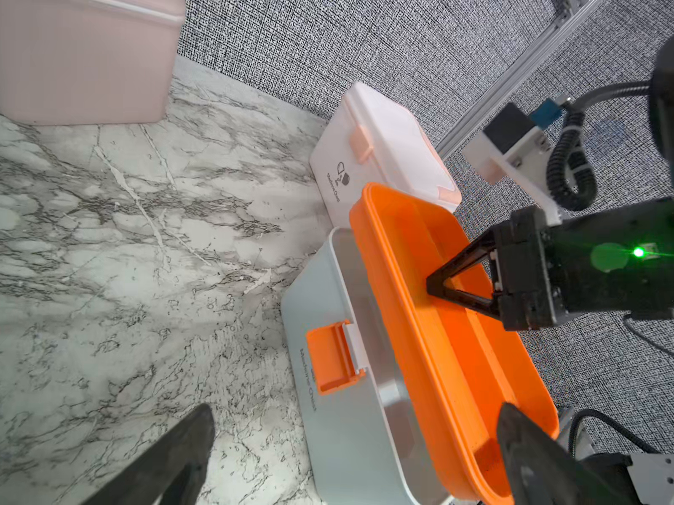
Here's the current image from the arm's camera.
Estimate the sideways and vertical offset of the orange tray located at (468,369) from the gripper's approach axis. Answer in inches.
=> right: 4.1 in / down: 4.1 in
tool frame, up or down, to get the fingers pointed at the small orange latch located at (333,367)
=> down
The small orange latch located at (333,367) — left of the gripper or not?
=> yes
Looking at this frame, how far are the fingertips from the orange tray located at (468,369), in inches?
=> 7.4 in
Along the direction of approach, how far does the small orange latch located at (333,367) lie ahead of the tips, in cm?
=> 9.2 cm
